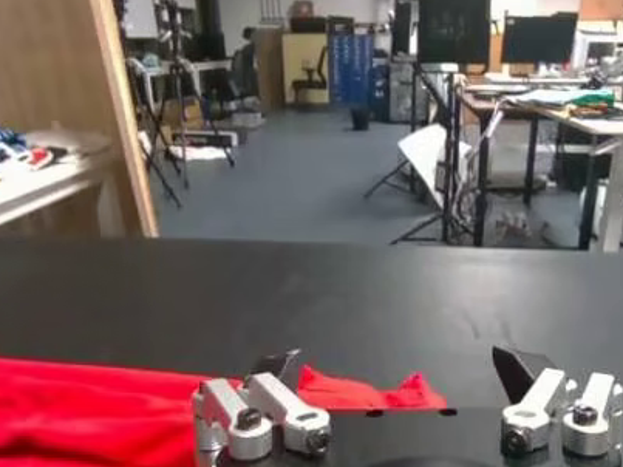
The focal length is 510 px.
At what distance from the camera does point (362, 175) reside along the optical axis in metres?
3.994

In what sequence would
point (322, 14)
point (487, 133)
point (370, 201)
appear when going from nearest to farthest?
point (487, 133)
point (370, 201)
point (322, 14)

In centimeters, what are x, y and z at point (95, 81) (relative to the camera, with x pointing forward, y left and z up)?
(149.0, 59.0, 41.9)

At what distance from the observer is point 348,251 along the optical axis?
1.983ft

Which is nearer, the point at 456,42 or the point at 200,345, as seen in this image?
the point at 200,345

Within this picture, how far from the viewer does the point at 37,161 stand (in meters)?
1.092

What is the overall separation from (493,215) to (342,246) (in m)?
2.553

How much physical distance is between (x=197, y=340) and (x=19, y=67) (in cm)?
133.5

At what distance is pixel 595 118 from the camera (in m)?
1.410

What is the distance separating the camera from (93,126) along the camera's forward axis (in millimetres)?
1520

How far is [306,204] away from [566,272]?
2925mm

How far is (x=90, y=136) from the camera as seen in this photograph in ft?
4.237

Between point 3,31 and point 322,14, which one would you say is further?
point 322,14

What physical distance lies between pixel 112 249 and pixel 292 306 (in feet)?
0.928

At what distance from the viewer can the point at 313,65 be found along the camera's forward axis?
7.217m

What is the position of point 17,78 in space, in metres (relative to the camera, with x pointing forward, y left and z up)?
(1.480, 0.784, 0.418)

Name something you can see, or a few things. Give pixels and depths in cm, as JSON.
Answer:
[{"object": "red cloth", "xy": [33, 429], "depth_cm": 34.2}]

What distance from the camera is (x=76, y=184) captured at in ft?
3.798
